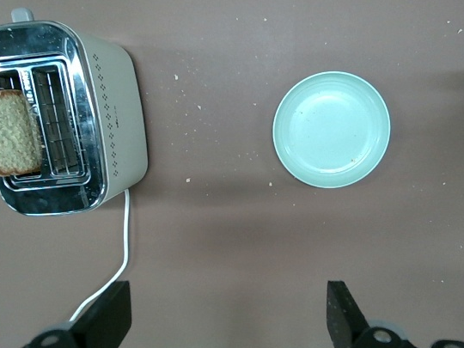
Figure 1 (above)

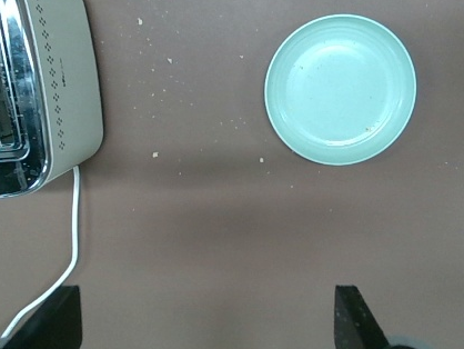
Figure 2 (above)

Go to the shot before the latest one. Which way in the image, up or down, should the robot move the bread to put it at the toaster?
up
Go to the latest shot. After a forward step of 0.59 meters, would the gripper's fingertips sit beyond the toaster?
yes
